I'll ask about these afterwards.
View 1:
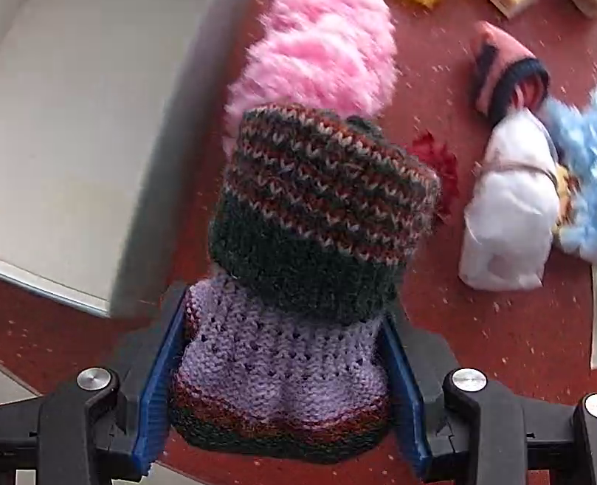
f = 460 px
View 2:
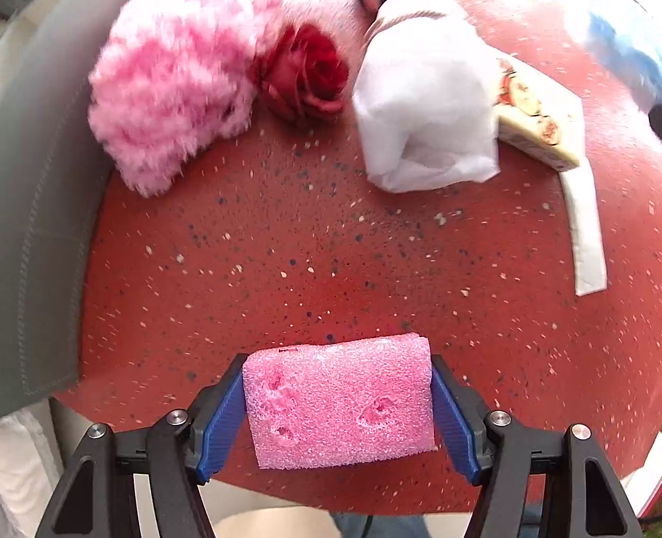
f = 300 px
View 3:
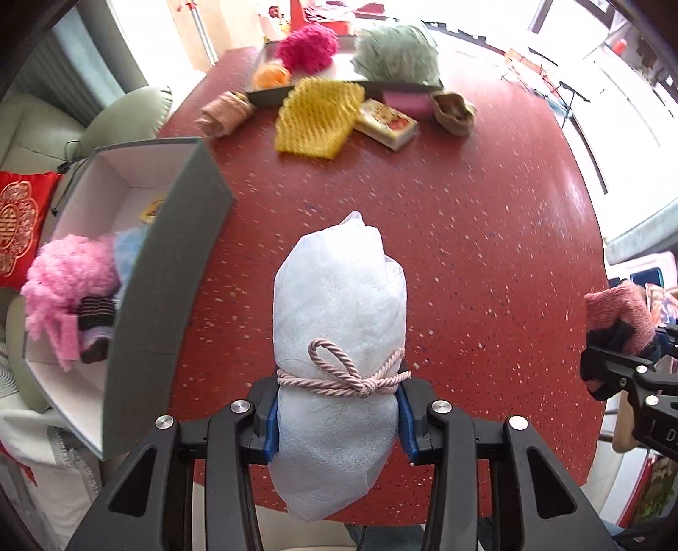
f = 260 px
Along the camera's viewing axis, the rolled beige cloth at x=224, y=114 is 10.1 inches out.
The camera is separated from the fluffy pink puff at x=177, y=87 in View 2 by 3.7 inches.
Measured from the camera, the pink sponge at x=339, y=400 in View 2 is 3.9 inches away.
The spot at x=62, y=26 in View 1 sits 11.8 inches from the camera.
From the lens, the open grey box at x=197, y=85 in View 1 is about 9.0 inches away.
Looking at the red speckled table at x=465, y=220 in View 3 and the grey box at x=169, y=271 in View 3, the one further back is the red speckled table.
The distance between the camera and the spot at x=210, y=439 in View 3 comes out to 2.3 inches.
